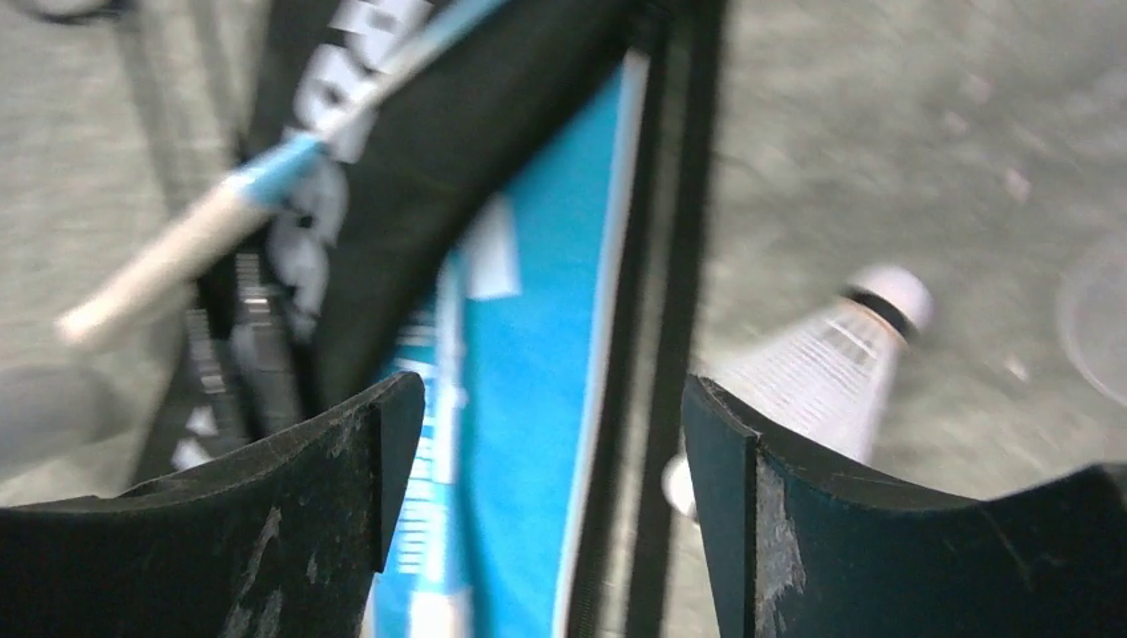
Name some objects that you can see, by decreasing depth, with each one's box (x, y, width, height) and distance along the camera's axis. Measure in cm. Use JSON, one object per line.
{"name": "blue badminton racket", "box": [56, 0, 450, 350], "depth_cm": 28.8}
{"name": "white shuttlecock", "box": [666, 266, 267, 251], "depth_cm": 19.4}

